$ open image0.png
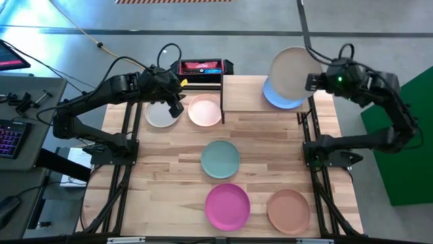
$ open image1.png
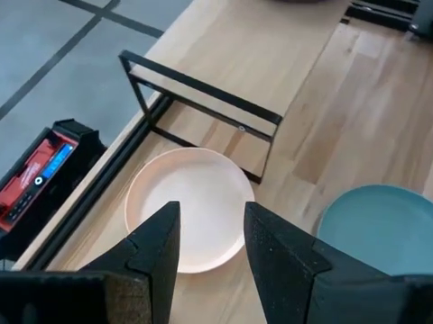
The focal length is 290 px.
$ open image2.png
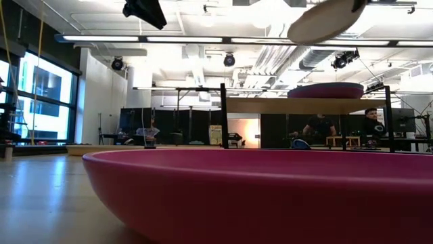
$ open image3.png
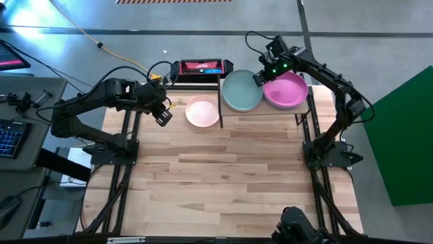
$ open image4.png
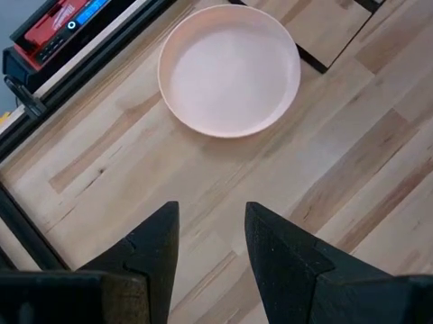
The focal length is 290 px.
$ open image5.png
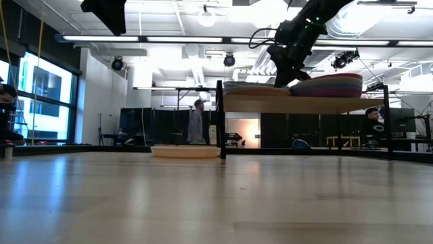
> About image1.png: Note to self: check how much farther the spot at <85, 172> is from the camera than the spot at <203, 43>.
71.8 cm.
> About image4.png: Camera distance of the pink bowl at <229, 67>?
40.9 cm.
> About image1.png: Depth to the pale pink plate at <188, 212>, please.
43.1 cm.
